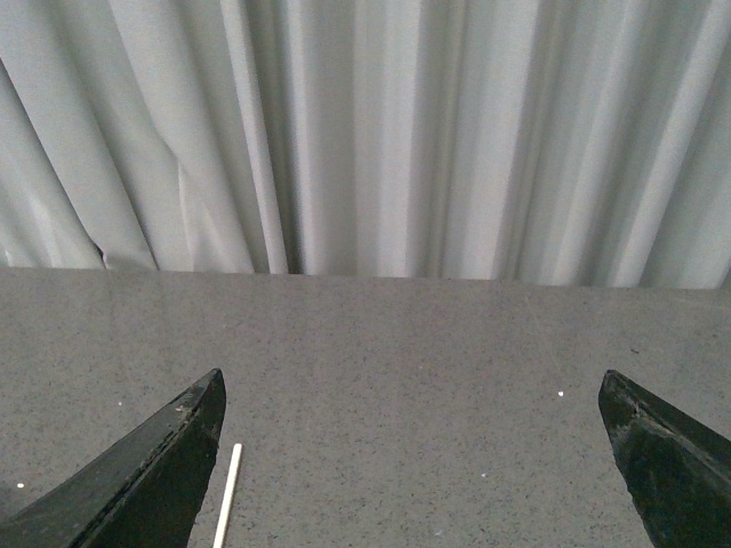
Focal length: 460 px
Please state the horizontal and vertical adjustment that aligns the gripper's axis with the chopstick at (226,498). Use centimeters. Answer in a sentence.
The sideways and vertical offset from the gripper's axis to the chopstick at (226,498) is 12.5 centimeters to the left and 27.9 centimeters down.
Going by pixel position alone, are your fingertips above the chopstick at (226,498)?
Yes.
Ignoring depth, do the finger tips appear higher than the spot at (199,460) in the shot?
Yes.
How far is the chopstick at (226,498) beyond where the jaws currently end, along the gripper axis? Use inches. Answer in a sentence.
Only counting the approach direction, the chopstick at (226,498) is forward of the fingertip plane by 6.3 inches.
